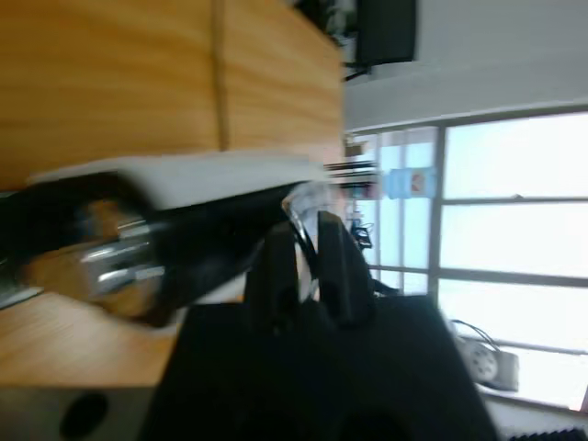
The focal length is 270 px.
What's the range from the camera to the surface at (546,405)? -> 222.5 centimeters.
Looking at this photo, what's the depth of the surface at (569,254)? -> 190.7 centimeters.
How far is the surface at (263,96) from where the picture was taken? -> 51.3 centimeters.
What's the distance to the surface at (70,333) from the camera position? -> 26.9 centimeters.
Report the depth value at the surface at (516,251). -> 203.4 centimeters.
Guess how far the surface at (208,116) is from the lens. -> 40.0 centimeters.
Tell me the distance between the surface at (516,251) and the surface at (546,405). -> 140.5 centimeters.
